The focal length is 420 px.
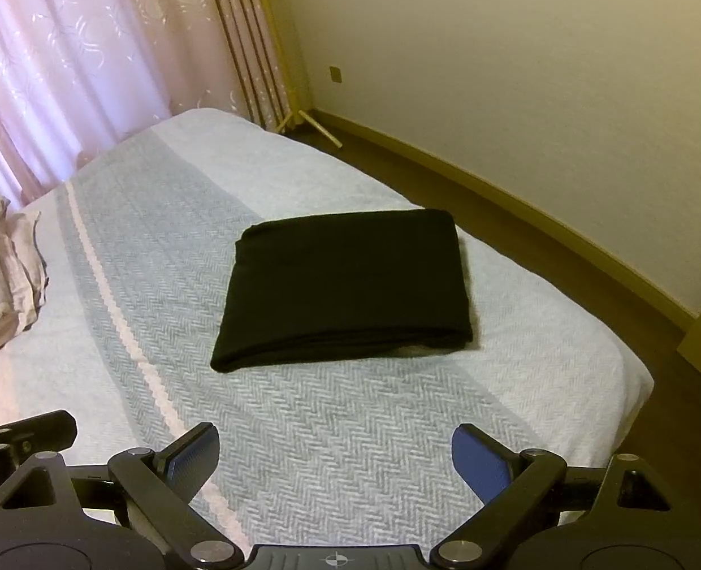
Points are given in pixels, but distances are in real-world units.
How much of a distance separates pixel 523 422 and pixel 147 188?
0.957 m

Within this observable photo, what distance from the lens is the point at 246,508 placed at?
42.0cm

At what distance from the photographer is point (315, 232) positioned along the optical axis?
0.634m

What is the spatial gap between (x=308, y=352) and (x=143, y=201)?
25.38 inches

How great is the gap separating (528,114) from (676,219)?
597 mm

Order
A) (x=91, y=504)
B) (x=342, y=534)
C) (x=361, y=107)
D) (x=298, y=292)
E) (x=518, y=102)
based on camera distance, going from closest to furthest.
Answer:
(x=91, y=504)
(x=342, y=534)
(x=298, y=292)
(x=518, y=102)
(x=361, y=107)

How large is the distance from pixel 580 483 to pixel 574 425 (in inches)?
17.36

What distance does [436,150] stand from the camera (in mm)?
1749

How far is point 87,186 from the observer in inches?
41.36

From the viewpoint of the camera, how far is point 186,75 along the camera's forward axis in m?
1.689

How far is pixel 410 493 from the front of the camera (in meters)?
0.423

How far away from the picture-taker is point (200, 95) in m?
1.788

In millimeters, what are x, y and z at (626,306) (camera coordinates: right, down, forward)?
(932, 48, 1212)

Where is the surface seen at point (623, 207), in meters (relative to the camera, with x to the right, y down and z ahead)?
(0.874, -0.267, 1.141)

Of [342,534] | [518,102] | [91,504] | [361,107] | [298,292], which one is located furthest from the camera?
[361,107]

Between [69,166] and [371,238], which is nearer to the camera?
[371,238]

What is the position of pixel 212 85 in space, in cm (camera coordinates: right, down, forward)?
(-63.5, -96.6, 178.5)

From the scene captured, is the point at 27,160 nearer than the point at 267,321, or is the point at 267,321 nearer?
the point at 267,321

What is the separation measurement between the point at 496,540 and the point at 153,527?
0.058 meters

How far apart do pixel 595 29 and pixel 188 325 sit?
1252 millimetres

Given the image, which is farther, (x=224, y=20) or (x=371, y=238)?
(x=224, y=20)

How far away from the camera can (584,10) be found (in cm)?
86.2

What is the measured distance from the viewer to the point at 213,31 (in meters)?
1.625
